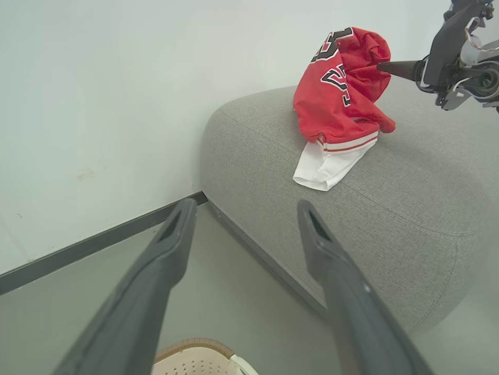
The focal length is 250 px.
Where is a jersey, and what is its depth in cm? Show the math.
Location: (337, 94)
Edges: (293, 108), (379, 109)
Apparent size = √((379 - 293)² + (109 - 108)²) = 86 px
True size ≈ 13.3 cm
Depth = focal length × true size / apparent size = 250 × 13.3 / 86 = 38.7 cm
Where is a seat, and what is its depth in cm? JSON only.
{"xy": [430, 171], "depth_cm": 38.8}
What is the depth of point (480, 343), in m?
0.486
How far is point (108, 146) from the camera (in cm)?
52.1
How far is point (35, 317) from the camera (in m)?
0.489
